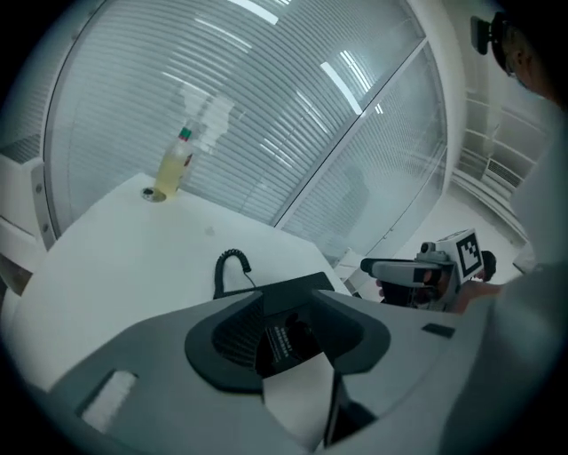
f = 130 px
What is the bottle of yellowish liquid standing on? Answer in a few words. On the white table
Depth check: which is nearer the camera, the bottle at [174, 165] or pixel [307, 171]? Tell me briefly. Looks like the bottle at [174, 165].
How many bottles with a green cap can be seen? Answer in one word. One
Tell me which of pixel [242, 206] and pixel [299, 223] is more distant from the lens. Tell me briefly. pixel [299, 223]
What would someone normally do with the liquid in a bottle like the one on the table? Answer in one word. Drink
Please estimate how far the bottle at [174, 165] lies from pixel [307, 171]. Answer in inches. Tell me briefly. Around 17.7 inches.
